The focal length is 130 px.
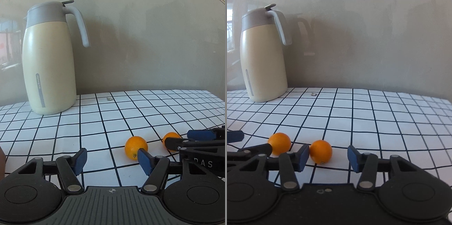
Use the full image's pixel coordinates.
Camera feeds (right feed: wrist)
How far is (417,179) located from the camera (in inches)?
2.15

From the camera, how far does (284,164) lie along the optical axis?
0.07 m

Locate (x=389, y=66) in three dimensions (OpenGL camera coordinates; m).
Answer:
(0.158, 0.145, -0.363)

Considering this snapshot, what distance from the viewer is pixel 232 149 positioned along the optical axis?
170 mm

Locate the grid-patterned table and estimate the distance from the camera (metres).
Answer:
[392, 117], 0.265 metres

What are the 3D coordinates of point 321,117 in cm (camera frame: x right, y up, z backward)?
(-3.7, -0.9, -26.5)

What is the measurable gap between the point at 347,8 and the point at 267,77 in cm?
30.1

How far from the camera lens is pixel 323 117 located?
0.865 ft

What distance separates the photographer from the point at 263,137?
0.20 m

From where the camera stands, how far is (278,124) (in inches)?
9.45

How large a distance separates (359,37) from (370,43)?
0.04m

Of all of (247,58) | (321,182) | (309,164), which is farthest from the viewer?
(247,58)

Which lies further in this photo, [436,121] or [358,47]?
[358,47]

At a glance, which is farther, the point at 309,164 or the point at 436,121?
the point at 436,121

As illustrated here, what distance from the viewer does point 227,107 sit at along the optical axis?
29.9 cm

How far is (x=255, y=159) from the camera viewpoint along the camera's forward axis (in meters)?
0.07

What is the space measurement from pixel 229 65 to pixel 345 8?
0.53m

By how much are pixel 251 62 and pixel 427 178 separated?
38.0 centimetres
